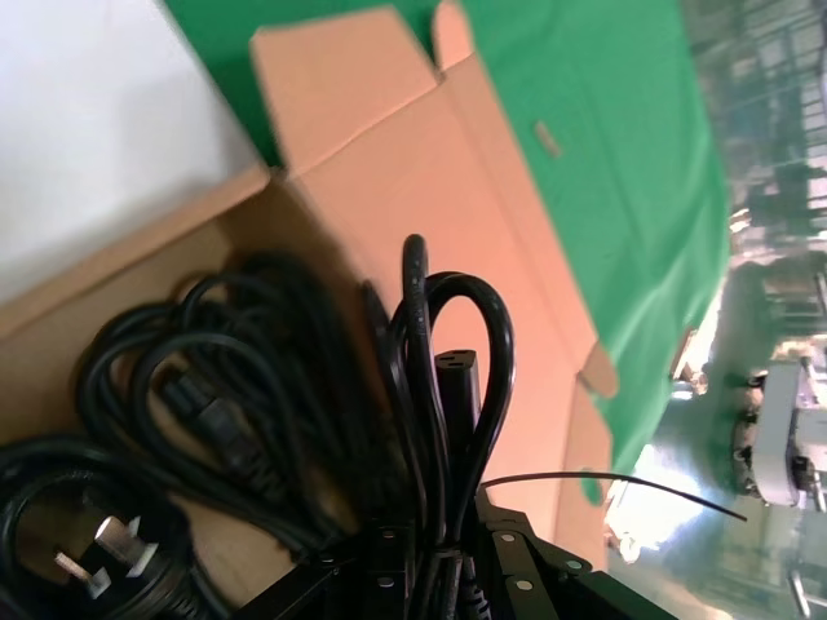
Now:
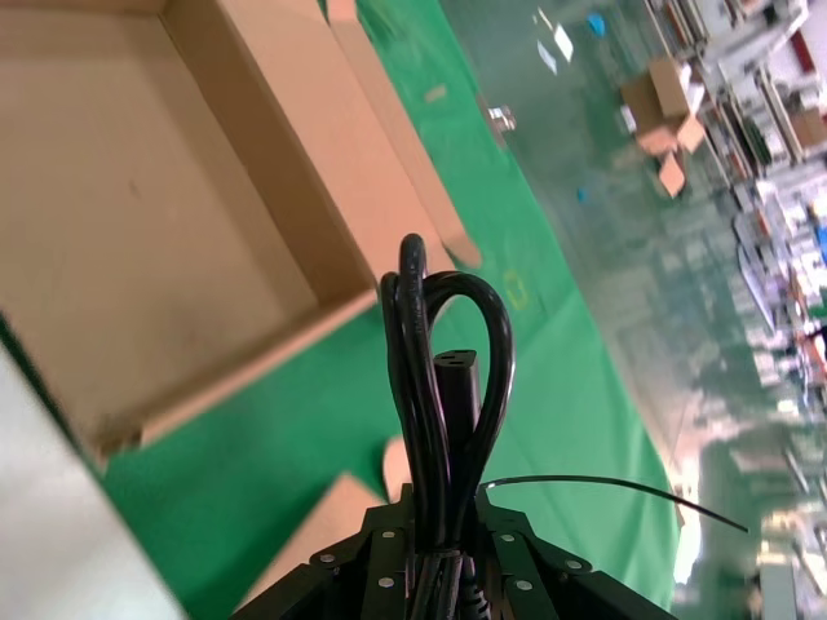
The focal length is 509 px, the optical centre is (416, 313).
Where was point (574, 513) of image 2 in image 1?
[630, 189]
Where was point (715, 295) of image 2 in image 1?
[783, 106]
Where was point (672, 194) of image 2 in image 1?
out of view
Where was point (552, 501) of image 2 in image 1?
[610, 167]
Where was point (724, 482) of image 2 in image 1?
[748, 300]
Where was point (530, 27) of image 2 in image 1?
out of view
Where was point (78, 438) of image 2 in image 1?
out of view
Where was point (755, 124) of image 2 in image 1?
out of view
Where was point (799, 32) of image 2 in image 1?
out of view
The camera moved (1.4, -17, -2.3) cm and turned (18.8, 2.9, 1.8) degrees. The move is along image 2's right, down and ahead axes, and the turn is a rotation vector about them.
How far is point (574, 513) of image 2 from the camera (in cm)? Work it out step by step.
In image 1: (630, 189)
Lens distortion: small
With the camera's turn undone = (630, 189) rotated by (-18.8, -2.9, -1.8) degrees = (594, 353)
Shift in y = 353 - 513 = -160 px
Pixels from centre = 353 - 313 = 40 px
Depth = (focal length · move down - pixels from centre · move ahead) / shift = (509 · (-17) - 40 · (-2.3)) / (-160) = (-8653 - (-92)) / (-160) = -8561 / (-160) = 53.5 cm
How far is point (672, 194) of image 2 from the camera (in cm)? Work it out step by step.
In image 1: out of view, so can't triangulate
Estimated depth ≈ 418.9 cm
